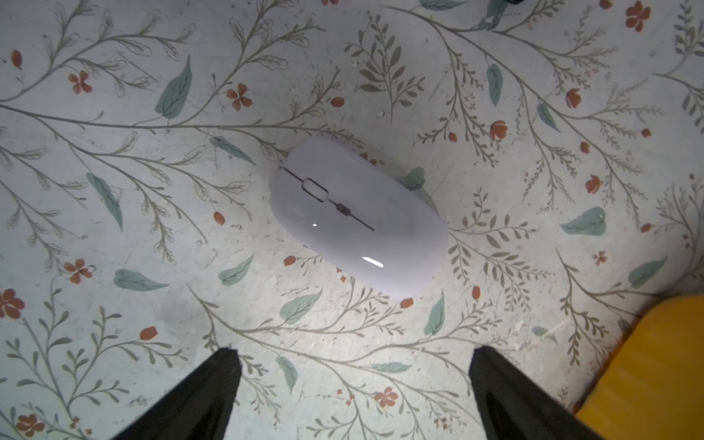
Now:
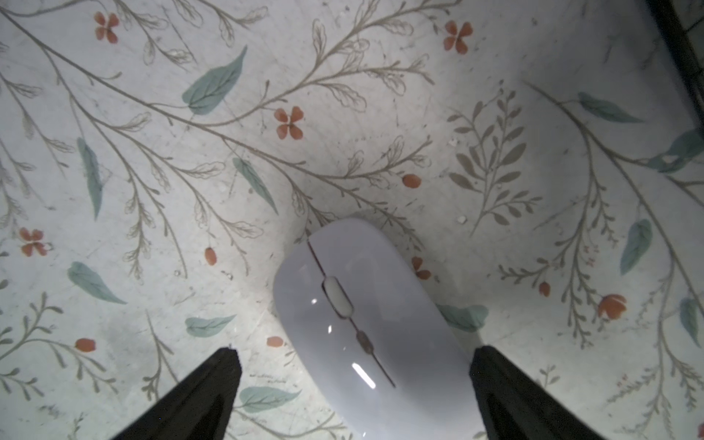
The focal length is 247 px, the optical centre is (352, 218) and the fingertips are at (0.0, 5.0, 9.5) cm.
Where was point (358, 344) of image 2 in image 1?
[339, 212]
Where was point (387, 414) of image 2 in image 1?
[378, 248]
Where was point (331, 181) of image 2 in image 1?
[284, 125]
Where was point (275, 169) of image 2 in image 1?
[242, 134]
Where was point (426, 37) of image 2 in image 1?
[308, 2]
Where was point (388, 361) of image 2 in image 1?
[363, 214]
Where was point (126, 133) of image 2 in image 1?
[123, 154]
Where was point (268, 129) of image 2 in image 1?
[226, 107]
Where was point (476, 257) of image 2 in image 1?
[401, 135]
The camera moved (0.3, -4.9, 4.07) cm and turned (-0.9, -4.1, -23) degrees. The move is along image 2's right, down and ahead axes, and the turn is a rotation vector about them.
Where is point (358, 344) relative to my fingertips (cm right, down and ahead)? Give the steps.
Match in image 1: (339, 212)
Lens distortion: small
Corrected for the turn = (339, 212) rotated by (0.9, 4.1, 23) degrees = (360, 207)
Disparity in y = 207 - 344 = -137 px
Pixels from centre = 207 - 218 = -11 px
Depth = (focal length * move down - pixels from centre * move ahead) / disparity = (247 * (-4.9) - (-11) * 4.07) / (-137) = (-1210.3 - (-44.77)) / (-137) = -1165.53 / (-137) = 8.5 cm
Right of the camera ~ 0.2 cm
Down from the camera ~ 4.1 cm
Offset = (right, down, depth) - fingertips = (0.2, 4.1, 8.5) - (0.0, 5.0, 9.5) = (0.2, -0.9, -1.0) cm
Would the fingertips close on that exact spot? maybe
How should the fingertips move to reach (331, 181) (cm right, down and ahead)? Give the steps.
Match in image 1: (284, 125)
Lens distortion: small
Corrected for the turn = (284, 125) rotated by (0.9, 4.1, 23) degrees = (344, 106)
Disparity in y = 106 - 181 = -75 px
Pixels from centre = 106 - 218 = -112 px
Depth = (focal length * move down - pixels from centre * move ahead) / disparity = (247 * (-4.9) - (-112) * 4.07) / (-75) = (-1210.3 - (-455.84)) / (-75) = -754.46 / (-75) = 10.1 cm
Right of the camera = (x - centre x) * depth / focal length = (331 - 352) * 10.1 / 247 = -0.9 cm
Down from the camera = (y - centre y) * depth / focal length = (181 - 218) * 10.1 / 247 = -1.5 cm
Offset = (right, down, depth) - fingertips = (-0.9, -1.5, 10.1) - (0.0, 5.0, 9.5) = (-0.9, -6.5, 0.6) cm
Would the fingertips close on that exact spot? no
